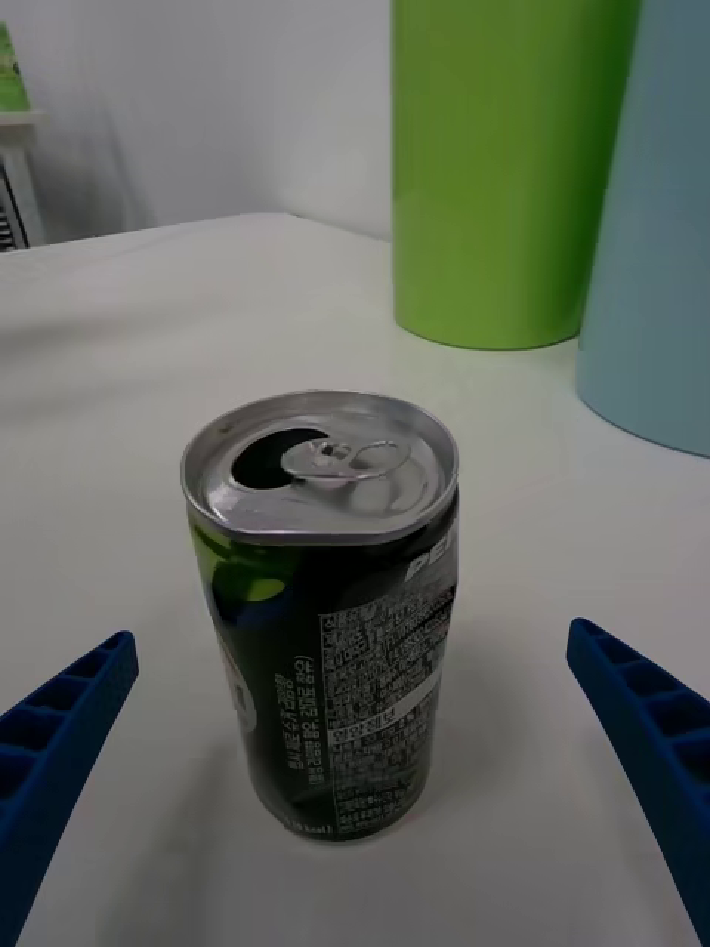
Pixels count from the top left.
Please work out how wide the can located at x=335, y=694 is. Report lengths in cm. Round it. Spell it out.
five centimetres

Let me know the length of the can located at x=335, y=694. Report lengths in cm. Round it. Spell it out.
eleven centimetres

